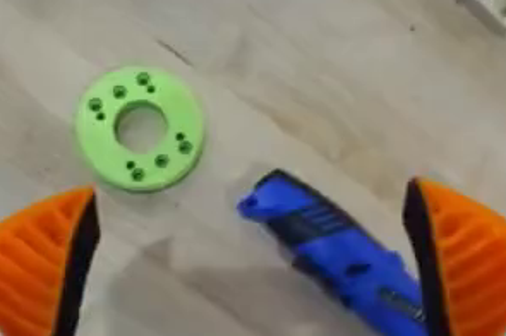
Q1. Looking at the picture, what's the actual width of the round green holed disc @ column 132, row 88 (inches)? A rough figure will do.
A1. 3 in.

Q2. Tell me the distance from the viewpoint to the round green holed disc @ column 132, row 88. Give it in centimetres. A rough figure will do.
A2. 44 cm.

